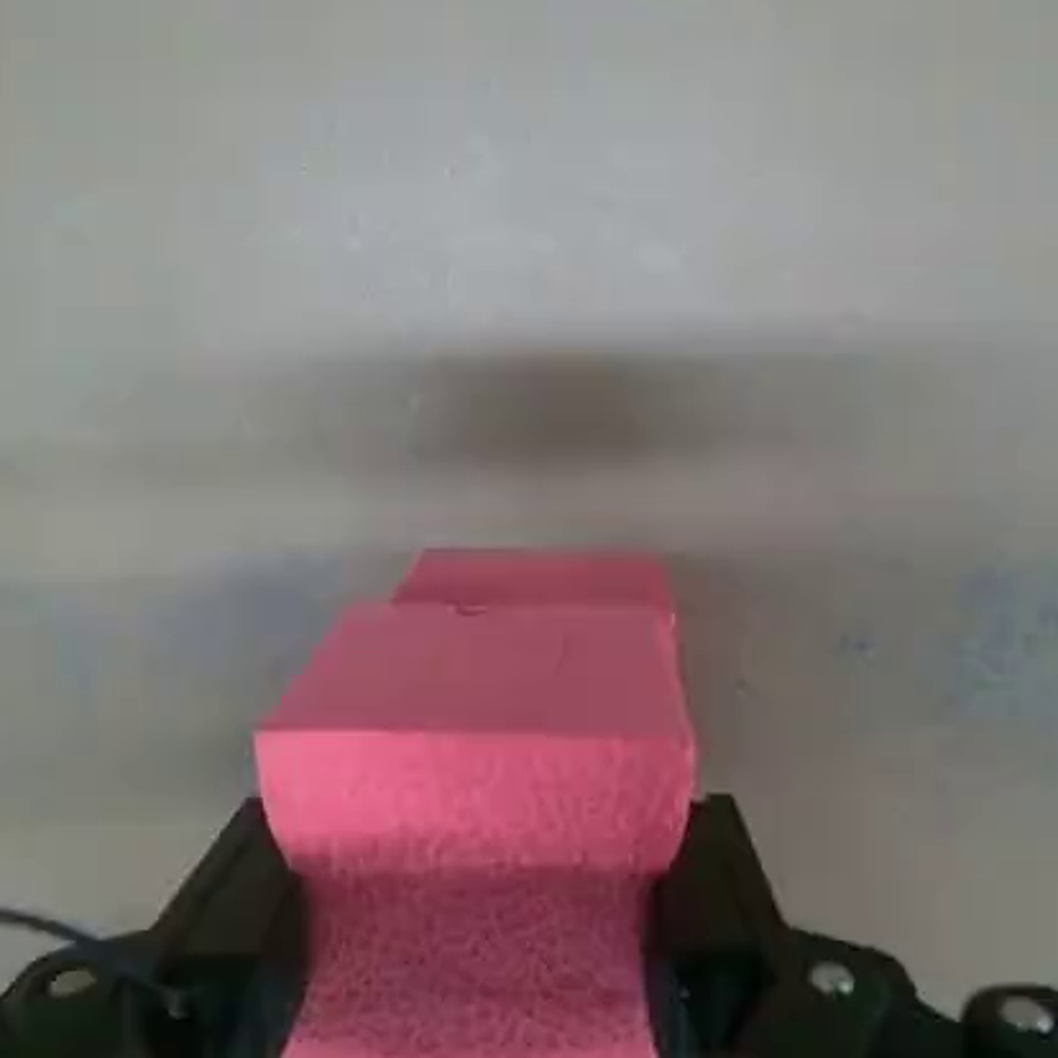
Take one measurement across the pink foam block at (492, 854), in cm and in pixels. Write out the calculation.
Physical size ≈ 4.7 cm
Endpoints: (290, 854), (670, 854)
Size in the image = 670 - 290 = 380 px
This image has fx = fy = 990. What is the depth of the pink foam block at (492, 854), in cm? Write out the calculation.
Distance = focal length * physical size / size in the image = 990 * 4.7 / 380 = 12.2 cm
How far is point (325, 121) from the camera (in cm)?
24.1
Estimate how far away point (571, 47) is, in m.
0.238
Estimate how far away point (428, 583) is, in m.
0.243
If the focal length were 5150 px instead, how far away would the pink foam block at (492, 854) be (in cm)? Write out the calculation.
Distance = focal length * physical size / size in the image = 5150 * 4.7 / 380 = 63.7 cm
